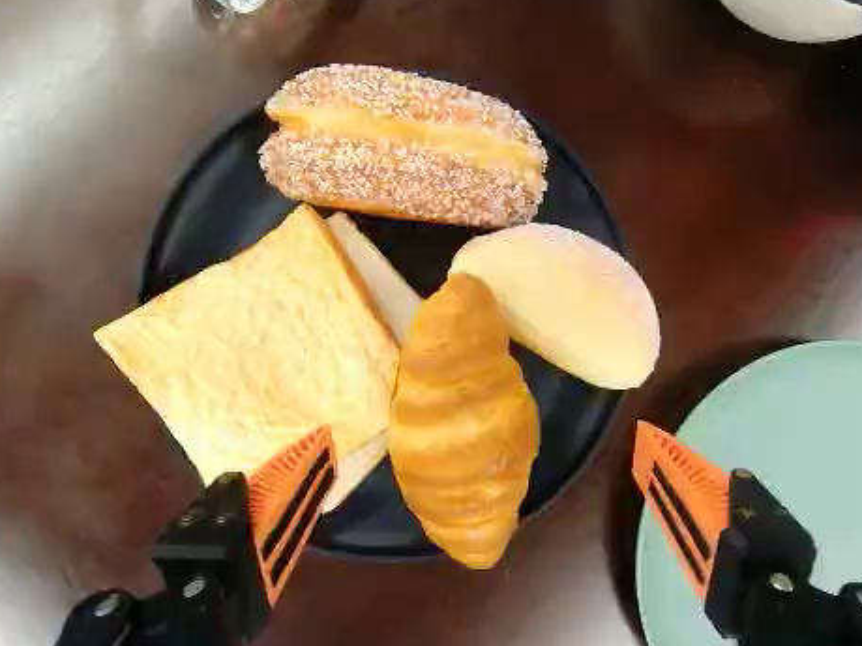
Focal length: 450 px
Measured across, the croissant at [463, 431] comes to 65 millimeters.
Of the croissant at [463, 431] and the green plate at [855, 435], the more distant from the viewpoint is the green plate.
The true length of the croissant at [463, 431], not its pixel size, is 119 millimeters.
